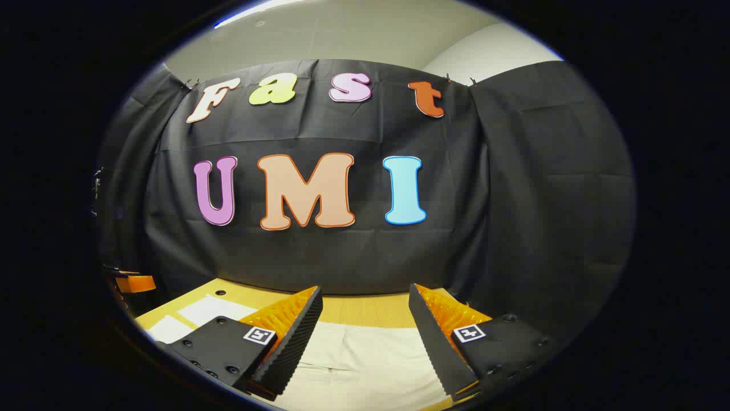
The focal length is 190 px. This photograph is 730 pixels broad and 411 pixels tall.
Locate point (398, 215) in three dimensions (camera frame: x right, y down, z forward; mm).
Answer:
(118, 23, 665)

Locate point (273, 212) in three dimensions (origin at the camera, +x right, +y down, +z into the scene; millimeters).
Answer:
(-327, 11, 587)

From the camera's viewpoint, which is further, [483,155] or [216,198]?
[483,155]

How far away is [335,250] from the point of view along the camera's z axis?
627mm

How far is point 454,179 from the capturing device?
0.708 meters

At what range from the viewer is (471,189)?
2.420ft

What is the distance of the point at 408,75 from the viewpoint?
69.8 centimetres

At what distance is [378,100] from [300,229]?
2.286 ft

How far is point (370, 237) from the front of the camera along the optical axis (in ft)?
2.125

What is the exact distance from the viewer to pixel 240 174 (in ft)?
1.824

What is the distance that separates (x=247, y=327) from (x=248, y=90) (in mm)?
993

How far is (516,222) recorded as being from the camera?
0.598m

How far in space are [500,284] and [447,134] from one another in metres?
0.848

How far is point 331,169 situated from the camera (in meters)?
0.623

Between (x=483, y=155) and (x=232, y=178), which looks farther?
(x=483, y=155)

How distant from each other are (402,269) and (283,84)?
1047 mm

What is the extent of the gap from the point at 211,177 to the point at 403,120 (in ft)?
2.787

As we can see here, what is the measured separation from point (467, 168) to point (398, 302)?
69.8cm

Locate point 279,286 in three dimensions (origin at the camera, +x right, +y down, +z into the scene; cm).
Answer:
(-34.4, 34.4, 61.2)

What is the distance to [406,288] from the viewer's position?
2.214 ft
